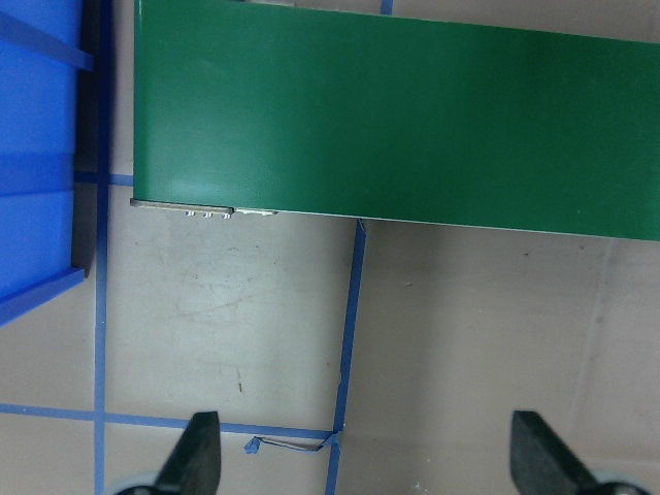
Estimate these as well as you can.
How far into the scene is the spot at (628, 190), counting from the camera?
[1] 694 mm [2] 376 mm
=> 2
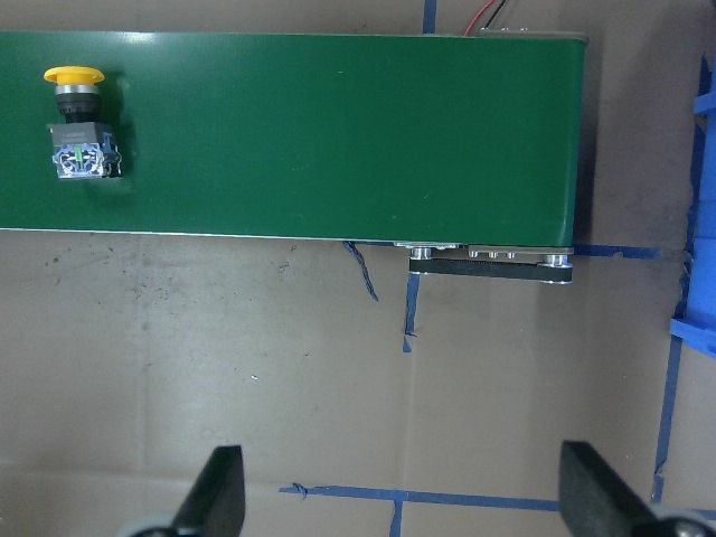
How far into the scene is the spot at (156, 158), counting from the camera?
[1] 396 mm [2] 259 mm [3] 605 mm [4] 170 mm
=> 1
